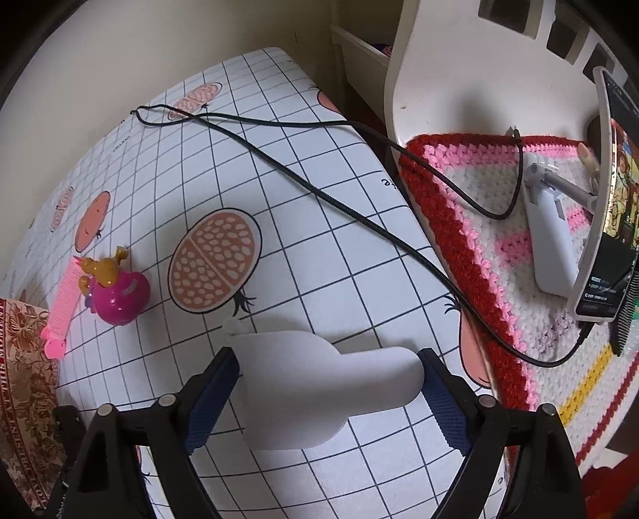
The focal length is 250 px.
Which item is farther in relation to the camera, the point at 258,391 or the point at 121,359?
the point at 121,359

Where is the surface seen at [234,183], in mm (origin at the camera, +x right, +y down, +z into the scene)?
(-62, -68, 151)

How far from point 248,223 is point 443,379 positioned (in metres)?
0.13

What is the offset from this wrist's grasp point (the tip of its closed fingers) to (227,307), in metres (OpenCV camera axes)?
(-0.055, -0.022, 0.001)

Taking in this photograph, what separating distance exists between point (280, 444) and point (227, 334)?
0.217 feet

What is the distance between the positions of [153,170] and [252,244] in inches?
5.52

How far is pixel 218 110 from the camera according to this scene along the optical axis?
0.18 meters

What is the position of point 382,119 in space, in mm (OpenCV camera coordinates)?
(77, -215, 266)

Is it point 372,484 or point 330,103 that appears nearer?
point 372,484

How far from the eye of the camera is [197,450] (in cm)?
10.9

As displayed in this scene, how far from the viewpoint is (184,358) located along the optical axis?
0.12 meters

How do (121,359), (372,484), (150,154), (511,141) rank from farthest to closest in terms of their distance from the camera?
(150,154), (511,141), (121,359), (372,484)

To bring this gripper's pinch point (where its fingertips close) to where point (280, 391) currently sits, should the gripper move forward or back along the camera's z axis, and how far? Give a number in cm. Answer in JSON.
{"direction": "back", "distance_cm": 2.8}

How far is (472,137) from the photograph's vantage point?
14.7 cm

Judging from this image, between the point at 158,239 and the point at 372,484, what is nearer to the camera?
the point at 372,484

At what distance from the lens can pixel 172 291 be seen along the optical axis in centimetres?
13.5

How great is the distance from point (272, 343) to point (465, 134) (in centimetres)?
20.4

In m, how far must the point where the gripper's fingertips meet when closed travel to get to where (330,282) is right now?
0.04

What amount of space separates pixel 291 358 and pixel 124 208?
0.20 m

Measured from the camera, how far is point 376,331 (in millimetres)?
121

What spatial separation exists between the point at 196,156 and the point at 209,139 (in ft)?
0.06

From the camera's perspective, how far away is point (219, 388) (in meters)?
0.09

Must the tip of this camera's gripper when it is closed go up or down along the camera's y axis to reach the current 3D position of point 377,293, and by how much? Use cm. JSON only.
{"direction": "up", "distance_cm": 3.1}

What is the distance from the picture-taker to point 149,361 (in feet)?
0.41

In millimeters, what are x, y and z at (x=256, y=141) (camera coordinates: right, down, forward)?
(-52, -107, 160)

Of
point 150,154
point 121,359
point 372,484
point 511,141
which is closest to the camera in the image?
point 372,484

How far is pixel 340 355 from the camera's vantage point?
102mm
